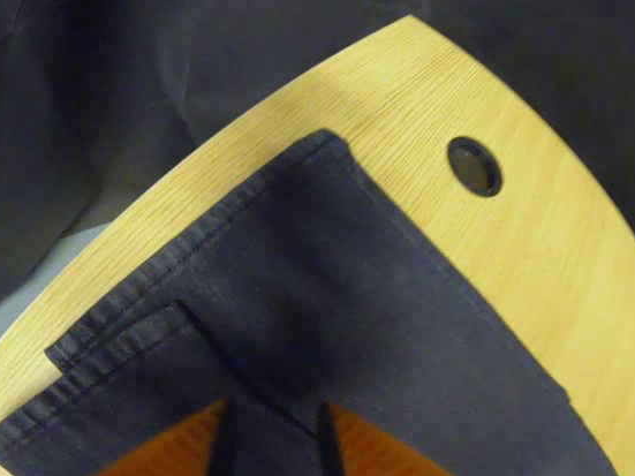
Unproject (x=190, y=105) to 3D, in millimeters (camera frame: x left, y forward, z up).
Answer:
(248, 666, 306)

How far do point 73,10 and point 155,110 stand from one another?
0.351 metres

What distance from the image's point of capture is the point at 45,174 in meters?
0.583

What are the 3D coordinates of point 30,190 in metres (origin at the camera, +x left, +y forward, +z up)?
(0.576, 0.577, 0.118)

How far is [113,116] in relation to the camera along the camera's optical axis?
0.618 m

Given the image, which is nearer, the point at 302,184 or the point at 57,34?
the point at 302,184

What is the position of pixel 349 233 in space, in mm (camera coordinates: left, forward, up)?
(-18, 209, 3)

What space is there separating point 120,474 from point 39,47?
1.866 feet

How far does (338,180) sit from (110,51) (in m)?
0.524

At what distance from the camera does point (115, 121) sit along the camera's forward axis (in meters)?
0.637

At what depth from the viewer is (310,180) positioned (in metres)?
0.209

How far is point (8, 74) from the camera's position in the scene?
0.330 metres

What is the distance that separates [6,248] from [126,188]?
369 millimetres

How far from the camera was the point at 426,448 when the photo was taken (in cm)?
18.7

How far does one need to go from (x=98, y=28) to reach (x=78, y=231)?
2.299 ft

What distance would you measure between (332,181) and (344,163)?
0.055ft

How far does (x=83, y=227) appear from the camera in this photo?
89.6 cm

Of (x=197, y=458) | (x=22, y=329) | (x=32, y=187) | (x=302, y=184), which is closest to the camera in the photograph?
(x=197, y=458)

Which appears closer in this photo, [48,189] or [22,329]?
[22,329]

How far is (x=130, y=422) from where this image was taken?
13.0 centimetres

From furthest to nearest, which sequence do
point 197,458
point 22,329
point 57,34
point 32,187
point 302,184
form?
point 32,187, point 57,34, point 302,184, point 22,329, point 197,458

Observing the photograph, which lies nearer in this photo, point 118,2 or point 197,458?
point 197,458

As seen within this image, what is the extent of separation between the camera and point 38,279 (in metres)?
0.863
